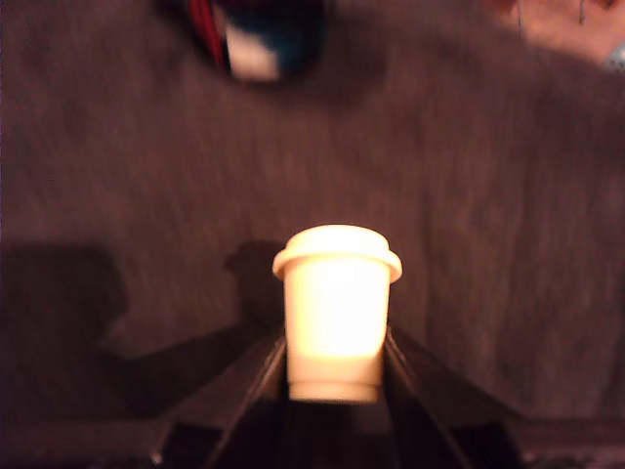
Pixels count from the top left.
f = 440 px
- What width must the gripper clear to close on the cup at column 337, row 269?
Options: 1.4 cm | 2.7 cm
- 2.7 cm
